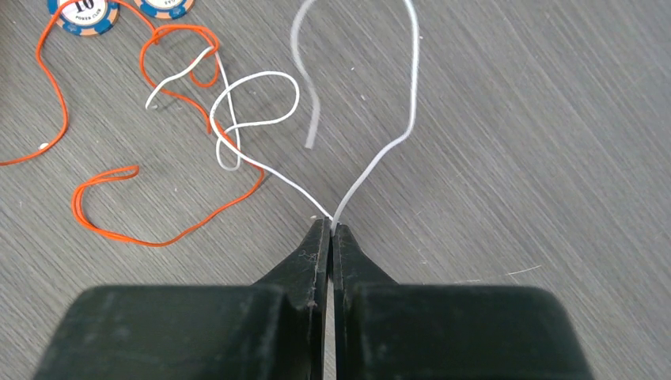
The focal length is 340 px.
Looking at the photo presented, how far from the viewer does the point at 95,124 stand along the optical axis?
216mm

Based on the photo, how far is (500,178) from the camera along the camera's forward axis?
259 mm

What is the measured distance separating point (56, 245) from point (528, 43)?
363 millimetres

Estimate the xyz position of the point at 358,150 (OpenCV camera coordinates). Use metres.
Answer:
(0.015, -0.028, 0.243)

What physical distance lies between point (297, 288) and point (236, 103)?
0.183 metres

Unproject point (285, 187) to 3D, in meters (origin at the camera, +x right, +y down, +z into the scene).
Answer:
(-0.036, -0.003, 0.234)

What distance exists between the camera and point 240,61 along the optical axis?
23.1 centimetres

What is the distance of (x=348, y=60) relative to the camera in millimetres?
243

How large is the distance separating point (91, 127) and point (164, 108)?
46 millimetres

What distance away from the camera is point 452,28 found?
256 millimetres

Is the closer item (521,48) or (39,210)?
(39,210)

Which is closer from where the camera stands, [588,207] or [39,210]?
[39,210]

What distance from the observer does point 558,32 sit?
0.886 feet

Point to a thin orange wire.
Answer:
(157, 245)

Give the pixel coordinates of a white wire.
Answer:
(267,73)

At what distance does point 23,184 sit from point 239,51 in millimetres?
158

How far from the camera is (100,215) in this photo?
0.216 meters

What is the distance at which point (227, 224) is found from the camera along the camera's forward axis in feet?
0.748
